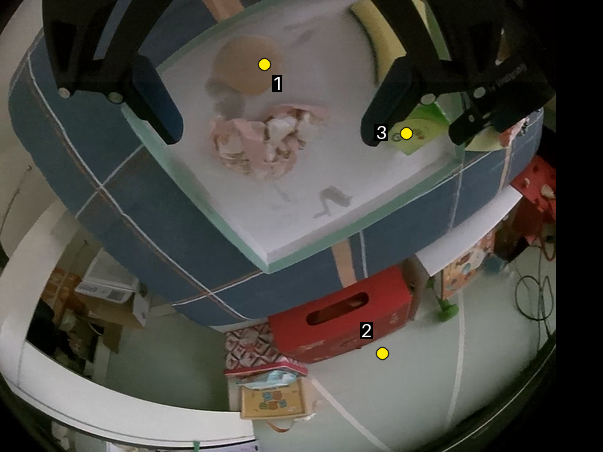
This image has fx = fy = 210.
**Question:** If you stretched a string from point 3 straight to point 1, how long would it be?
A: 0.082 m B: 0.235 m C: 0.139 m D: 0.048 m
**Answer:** C

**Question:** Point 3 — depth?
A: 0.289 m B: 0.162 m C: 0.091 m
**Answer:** B

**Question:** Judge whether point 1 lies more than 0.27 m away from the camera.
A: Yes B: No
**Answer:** B

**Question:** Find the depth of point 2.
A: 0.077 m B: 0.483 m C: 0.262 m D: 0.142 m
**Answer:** B

